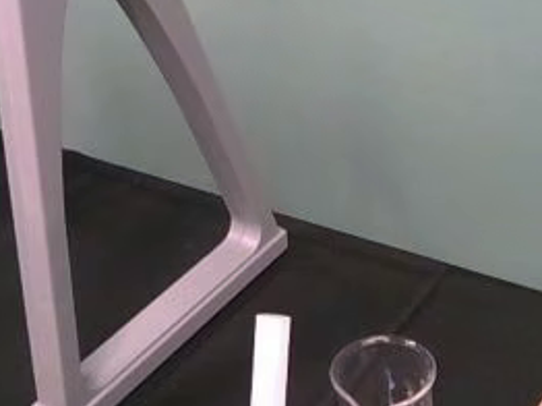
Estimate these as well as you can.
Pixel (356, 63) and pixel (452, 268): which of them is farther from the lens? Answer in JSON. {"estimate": "pixel (356, 63)"}
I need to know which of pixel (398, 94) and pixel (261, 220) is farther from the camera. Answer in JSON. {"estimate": "pixel (398, 94)"}
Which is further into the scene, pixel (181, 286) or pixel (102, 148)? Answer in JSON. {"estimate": "pixel (102, 148)"}
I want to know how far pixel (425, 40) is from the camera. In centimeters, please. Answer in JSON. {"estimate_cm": 67.8}
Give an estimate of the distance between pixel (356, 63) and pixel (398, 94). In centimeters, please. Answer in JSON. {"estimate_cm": 4.6}
